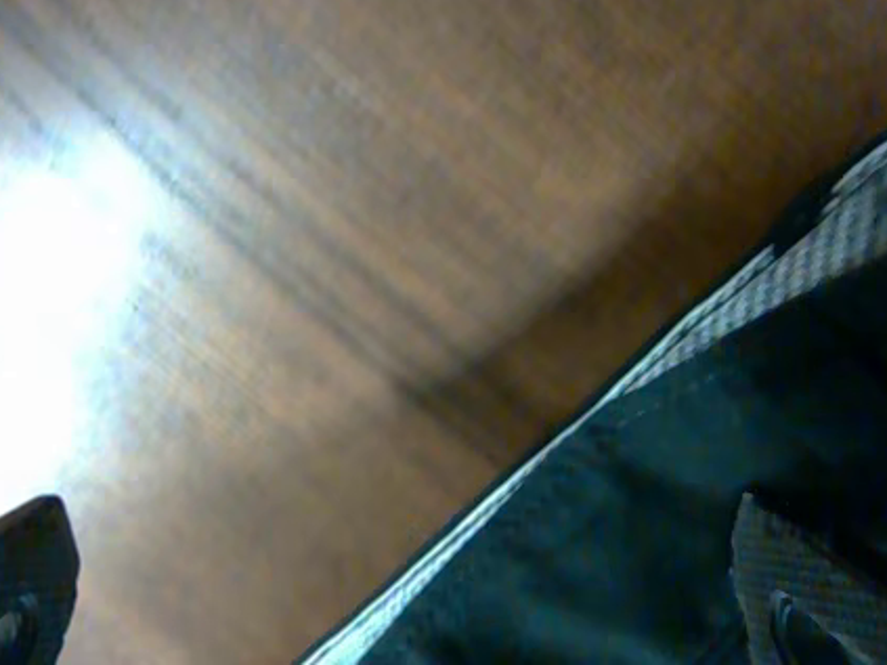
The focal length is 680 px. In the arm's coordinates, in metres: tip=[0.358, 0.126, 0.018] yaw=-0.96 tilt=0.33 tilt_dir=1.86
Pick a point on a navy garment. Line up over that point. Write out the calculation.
Navy garment: pixel (879, 405)
Going straight down, the gripper lands at: (452, 432)
Error right in the image ≈ 0.061 m
Error up in the image ≈ 0.018 m
Image right, in the arm's axes = (cos(yaw), sin(yaw)) = (cos(-0.96), sin(-0.96)) = (0.574, -0.819)
Image up, in the arm's axes = (-sin(yaw), cos(yaw)) = (0.819, 0.574)
Move = error right · image right + error up · image up = 0.061 · (0.574, -0.819) + 0.018 · (0.819, 0.574) = (0.050, -0.040) m
Goal = tip + move = (0.358, 0.126) + (0.050, -0.040) = (0.408, 0.086) m
Distance to move = √(0.050² + (-0.040)²) = 0.064 m
Lined up to begin with (within 0.02 m)? 0.064 ≥ 0.02, so no
